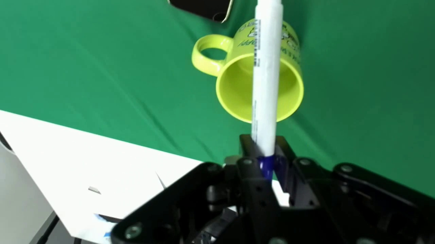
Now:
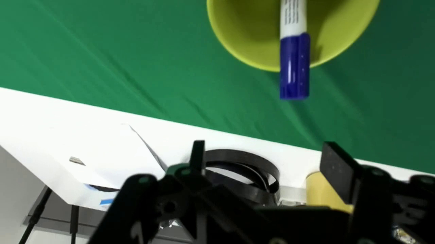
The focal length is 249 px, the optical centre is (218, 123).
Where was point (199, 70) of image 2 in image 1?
[208, 118]
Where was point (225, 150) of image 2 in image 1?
hidden
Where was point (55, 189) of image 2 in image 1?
[64, 219]
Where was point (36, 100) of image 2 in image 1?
[75, 135]
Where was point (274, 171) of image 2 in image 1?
hidden
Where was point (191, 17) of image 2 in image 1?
[205, 84]
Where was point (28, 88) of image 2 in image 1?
[75, 125]
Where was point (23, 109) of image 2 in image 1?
[62, 142]
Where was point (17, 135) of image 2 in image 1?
[48, 163]
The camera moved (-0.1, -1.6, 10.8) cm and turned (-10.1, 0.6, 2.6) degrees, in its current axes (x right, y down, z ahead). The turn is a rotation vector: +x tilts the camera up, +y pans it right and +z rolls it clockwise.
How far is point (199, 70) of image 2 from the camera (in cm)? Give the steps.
Match in image 1: (208, 118)
Lens distortion: small
Without the rotation = (208, 118) rotated by (10.1, -0.6, -2.6) degrees = (204, 74)
Parallax in x = 204 - 199 = 5 px, too small to triangulate
Depth ≈ 29.9 cm
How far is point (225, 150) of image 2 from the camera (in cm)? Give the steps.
Match in image 1: hidden, so can't triangulate
Depth ≈ 49.0 cm
